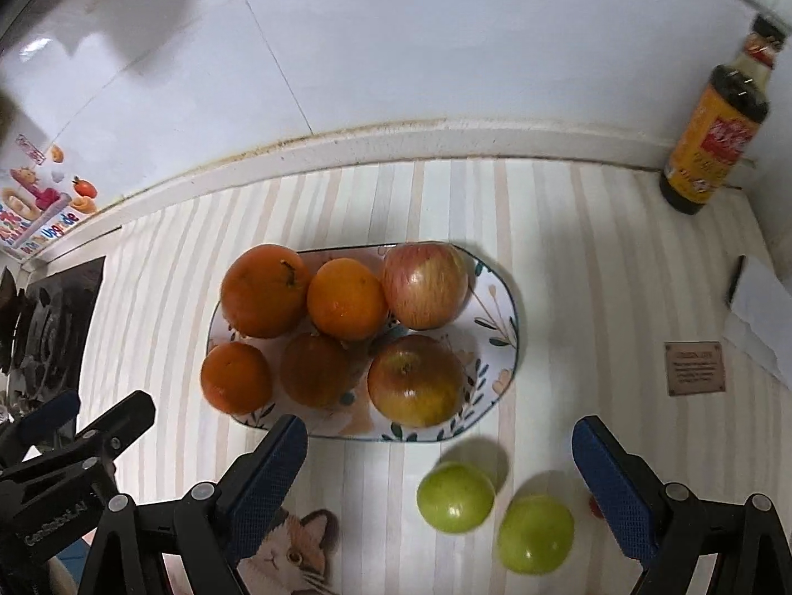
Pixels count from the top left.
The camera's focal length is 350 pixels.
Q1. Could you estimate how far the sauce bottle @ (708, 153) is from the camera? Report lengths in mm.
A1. 212

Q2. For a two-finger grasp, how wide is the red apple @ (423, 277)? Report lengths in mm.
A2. 58

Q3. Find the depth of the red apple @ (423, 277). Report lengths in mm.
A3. 220

